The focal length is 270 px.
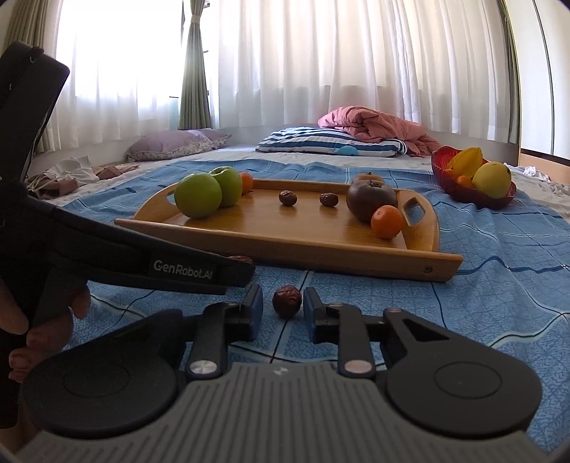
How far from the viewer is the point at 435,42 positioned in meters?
1.213

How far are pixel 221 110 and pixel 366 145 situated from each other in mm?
1188

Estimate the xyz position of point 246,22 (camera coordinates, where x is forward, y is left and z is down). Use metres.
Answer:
(1.479, 0.257, -1.471)

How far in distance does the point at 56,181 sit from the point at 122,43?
3.321ft

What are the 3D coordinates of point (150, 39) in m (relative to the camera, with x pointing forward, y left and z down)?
(1.273, 0.875, -1.245)

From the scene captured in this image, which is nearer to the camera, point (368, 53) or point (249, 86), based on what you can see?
point (368, 53)

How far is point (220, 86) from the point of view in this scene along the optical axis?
170.3 cm

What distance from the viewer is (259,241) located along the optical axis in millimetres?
232

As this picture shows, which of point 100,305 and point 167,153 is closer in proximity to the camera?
point 100,305

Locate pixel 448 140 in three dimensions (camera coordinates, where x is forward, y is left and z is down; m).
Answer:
(1.428, -1.087, -0.568)

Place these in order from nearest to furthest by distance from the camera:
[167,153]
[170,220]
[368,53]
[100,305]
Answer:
[100,305], [170,220], [167,153], [368,53]

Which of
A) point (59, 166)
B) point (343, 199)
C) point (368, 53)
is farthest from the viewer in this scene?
point (368, 53)

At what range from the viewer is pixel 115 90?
1.102 m

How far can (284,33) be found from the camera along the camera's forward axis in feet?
4.768

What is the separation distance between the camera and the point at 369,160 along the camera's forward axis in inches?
38.45

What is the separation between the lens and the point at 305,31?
1429 mm

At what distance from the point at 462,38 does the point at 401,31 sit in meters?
0.451

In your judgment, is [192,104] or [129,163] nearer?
[129,163]

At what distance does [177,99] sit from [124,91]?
0.529 metres

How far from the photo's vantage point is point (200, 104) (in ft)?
5.446

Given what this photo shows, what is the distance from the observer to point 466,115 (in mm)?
1324

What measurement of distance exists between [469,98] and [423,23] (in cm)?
59.0

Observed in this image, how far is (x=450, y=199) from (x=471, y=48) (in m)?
1.657
